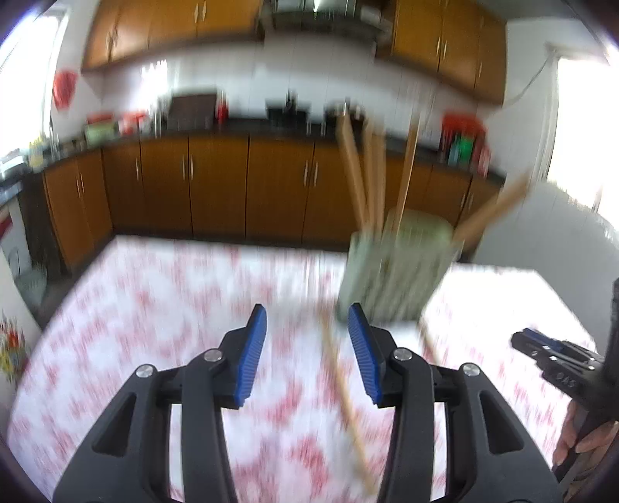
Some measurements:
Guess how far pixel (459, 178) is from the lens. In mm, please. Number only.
1379
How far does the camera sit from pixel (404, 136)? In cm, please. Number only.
173.6
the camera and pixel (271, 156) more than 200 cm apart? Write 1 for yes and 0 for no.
0
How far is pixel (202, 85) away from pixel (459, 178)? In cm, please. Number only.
208.7
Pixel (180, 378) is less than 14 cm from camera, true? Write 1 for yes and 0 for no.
1
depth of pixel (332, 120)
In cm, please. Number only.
139.4
